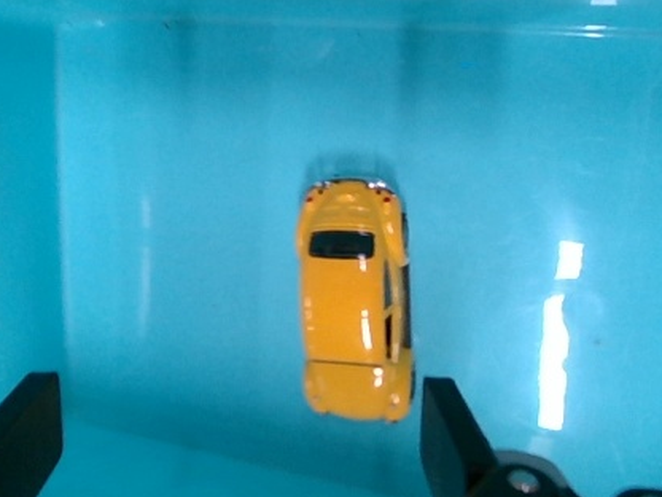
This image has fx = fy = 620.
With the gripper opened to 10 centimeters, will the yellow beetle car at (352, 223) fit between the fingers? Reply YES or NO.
YES.
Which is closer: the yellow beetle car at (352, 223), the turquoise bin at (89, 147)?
yellow beetle car
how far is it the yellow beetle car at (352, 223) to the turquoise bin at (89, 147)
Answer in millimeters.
141
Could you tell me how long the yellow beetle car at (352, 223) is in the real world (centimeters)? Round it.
10
